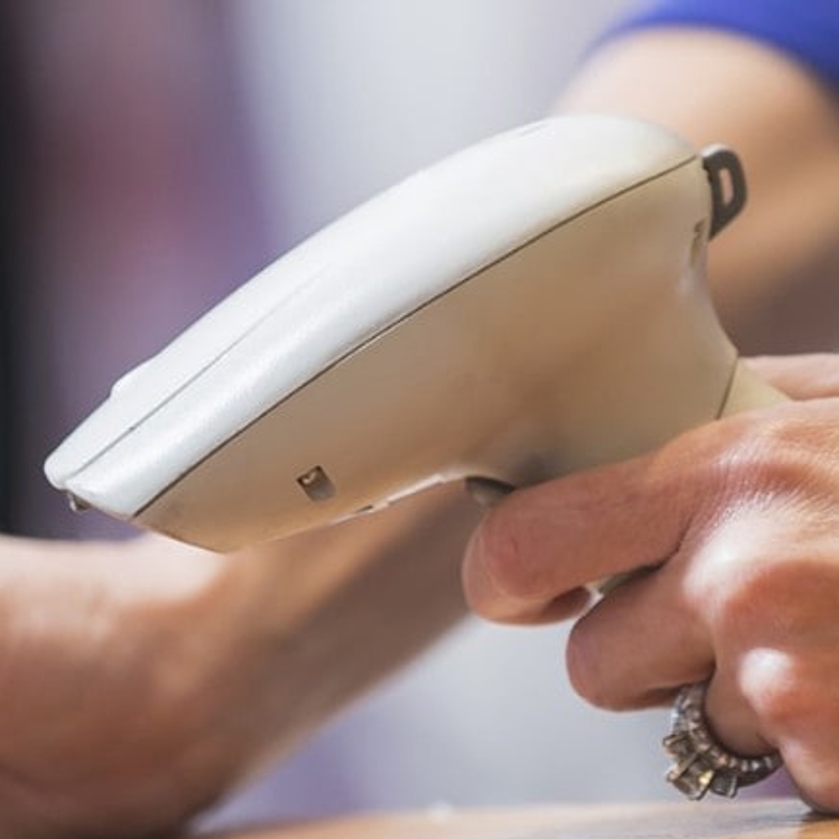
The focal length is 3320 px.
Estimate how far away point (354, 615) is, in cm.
73.5
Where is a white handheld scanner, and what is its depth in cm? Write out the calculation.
Position in the image: (435, 345)
Opposite edges: (64, 488), (743, 202)
Apparent size = sqrt((743 - 64)**2 + (488 - 202)**2) = 737 px
Real size ~ 12.0 cm
Distance from the camera = focal length * real size / apparent size = 3320 * 12.0 / 737 = 54.1 cm
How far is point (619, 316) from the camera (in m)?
0.555
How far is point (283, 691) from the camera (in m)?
0.724
